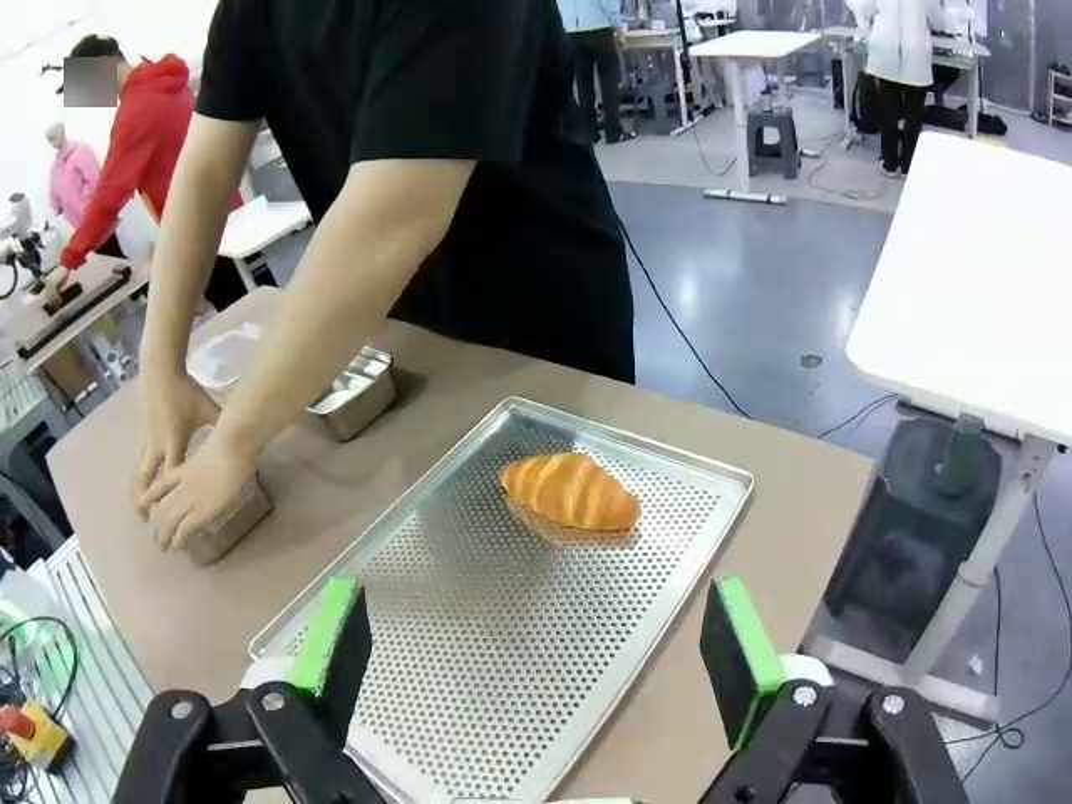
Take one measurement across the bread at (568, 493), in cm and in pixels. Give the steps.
Physical span ≈ 6.6 cm
Opposite edges: (555, 521), (587, 457)
Apparent span = sqrt((587 - 555)^2 + (521 - 457)^2) = 72 px
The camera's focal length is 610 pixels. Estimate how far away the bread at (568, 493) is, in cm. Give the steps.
Depth = focal length * physical span / apparent span = 610 * 6.6 / 72 = 55.9 cm
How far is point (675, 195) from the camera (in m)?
3.39
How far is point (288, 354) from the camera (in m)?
0.50
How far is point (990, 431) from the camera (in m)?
1.57
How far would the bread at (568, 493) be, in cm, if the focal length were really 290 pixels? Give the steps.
Depth = focal length * physical span / apparent span = 290 * 6.6 / 72 = 26.6 cm
